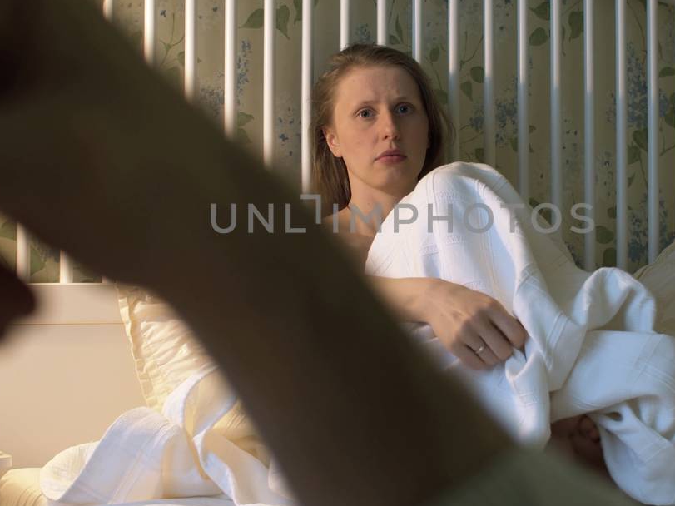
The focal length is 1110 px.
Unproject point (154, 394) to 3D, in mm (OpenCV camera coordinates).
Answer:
(-308, 239, 1903)

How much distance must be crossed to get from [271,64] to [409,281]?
645 millimetres

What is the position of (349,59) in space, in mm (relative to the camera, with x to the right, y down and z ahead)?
(22, -366, 2086)

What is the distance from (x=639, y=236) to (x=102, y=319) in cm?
113

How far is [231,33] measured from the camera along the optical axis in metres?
2.11

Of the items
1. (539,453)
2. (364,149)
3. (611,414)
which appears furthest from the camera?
(364,149)

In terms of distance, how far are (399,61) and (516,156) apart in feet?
1.21

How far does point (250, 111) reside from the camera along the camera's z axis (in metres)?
2.21

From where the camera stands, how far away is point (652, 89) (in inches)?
89.6

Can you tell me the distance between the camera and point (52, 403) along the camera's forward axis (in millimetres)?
2016

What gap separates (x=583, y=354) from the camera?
151 centimetres

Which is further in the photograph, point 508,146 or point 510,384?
point 508,146

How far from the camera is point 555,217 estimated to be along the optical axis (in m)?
2.24

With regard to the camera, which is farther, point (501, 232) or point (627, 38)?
point (627, 38)

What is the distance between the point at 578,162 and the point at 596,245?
179 millimetres

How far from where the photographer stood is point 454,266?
1714 millimetres

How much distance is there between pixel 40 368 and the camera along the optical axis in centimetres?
200

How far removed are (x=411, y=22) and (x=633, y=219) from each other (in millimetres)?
637

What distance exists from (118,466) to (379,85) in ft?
2.82

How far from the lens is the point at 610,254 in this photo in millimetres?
2340

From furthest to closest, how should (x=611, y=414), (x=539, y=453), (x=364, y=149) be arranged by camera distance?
(x=364, y=149)
(x=611, y=414)
(x=539, y=453)

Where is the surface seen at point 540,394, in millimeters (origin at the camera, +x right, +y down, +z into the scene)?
(271, 188, 1471)
